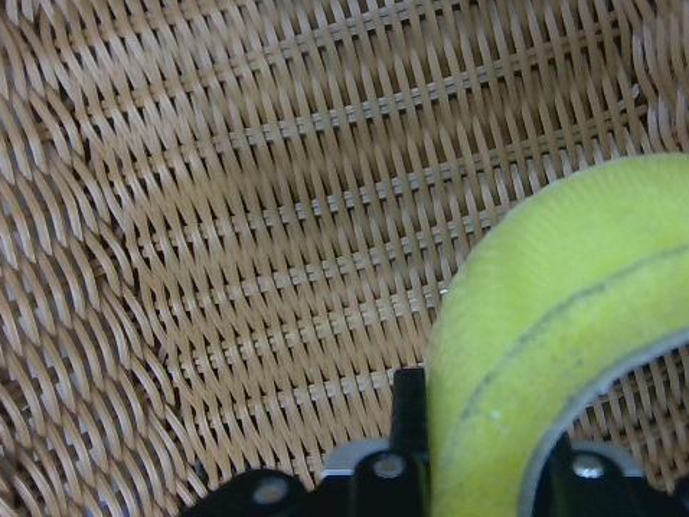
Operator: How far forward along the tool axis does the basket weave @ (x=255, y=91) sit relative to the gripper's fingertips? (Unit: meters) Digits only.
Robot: 0.06
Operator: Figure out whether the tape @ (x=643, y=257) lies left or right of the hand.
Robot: right
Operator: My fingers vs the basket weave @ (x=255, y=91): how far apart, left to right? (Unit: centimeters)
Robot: 6 to the left
